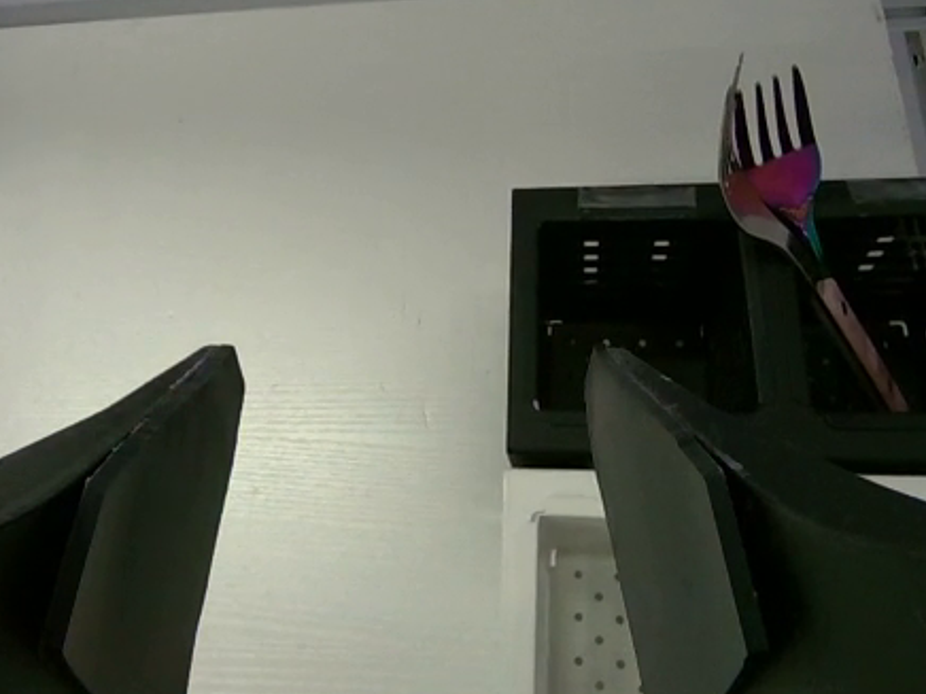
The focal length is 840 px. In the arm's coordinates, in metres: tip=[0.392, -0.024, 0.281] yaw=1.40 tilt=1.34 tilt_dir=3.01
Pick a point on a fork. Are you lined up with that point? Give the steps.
Fork: pixel (767, 192)
Spot straight below the gripper: (512, 564)
Gap right in the image ≈ 0.107 m
Gap up in the image ≈ 0.106 m
Image right, in the arm's axes = (cos(yaw), sin(yaw)) = (cos(1.40), sin(1.40)) = (0.170, 0.985)
Image up, in the arm's axes = (-sin(yaw), cos(yaw)) = (-0.985, 0.170)
Move = gap right × image right + gap up × image up = 0.107 × (0.170, 0.985) + 0.106 × (-0.985, 0.170) = (-0.086, 0.123) m
Goal = tip + move = (0.392, -0.024) + (-0.086, 0.123) = (0.306, 0.099) m
Length of the move = √((-0.086)² + 0.123²) = 0.150 m
Lined up (within 0.02 m)? 0.150 ≥ 0.02, so no
